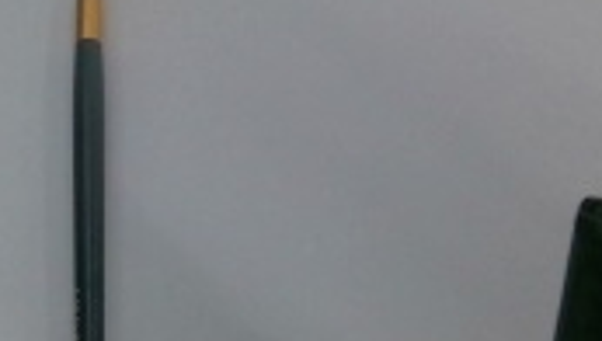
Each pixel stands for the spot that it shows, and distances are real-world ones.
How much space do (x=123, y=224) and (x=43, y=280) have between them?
0.075 ft

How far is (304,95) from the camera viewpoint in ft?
0.663

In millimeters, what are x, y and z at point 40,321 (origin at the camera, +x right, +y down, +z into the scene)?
(-57, 33, 158)

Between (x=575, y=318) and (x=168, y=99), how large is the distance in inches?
4.87

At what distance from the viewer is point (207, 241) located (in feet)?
0.573

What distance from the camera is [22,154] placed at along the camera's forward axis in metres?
0.181

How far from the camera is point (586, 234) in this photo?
3.78 inches

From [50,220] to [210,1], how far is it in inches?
3.24

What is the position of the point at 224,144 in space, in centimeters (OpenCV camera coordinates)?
(-2.0, -0.7, 19.1)

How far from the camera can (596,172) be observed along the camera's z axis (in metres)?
0.199

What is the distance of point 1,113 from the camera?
0.613 ft

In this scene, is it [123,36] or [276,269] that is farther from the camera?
[123,36]

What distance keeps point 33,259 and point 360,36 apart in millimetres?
108

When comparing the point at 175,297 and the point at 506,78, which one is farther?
the point at 506,78

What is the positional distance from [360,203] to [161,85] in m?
0.060

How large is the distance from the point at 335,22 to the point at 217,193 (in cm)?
6.6

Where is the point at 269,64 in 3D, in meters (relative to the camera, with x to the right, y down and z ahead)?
(-0.009, -0.029, 0.207)

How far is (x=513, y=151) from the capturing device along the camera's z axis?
20.0 cm

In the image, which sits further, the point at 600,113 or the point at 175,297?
the point at 600,113

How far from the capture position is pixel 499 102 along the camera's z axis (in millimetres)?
208

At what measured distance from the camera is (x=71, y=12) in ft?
0.686
